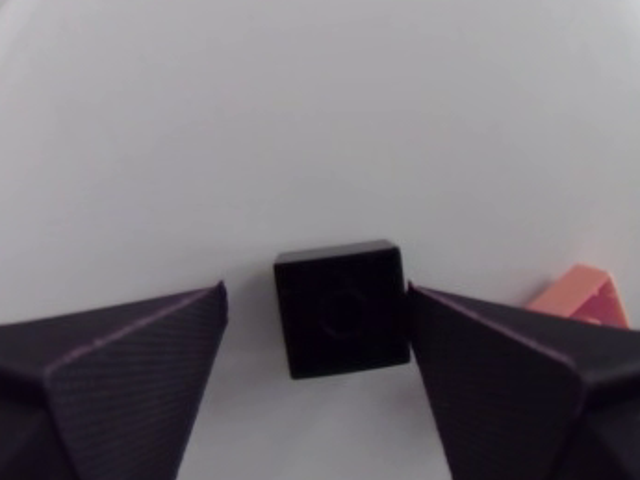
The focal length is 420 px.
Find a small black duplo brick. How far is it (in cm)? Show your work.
Position in the image: (340, 308)
Edges: (281, 317), (406, 300)
Apparent size = sqrt((406 - 281)**2 + (317 - 300)**2) = 126 px
Actual size ~ 3.2 cm
Depth = focal length * actual size / apparent size = 420 * 3.2 / 126 = 10.7 cm
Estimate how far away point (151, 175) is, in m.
0.123
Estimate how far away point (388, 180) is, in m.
0.124
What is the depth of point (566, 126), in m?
0.125
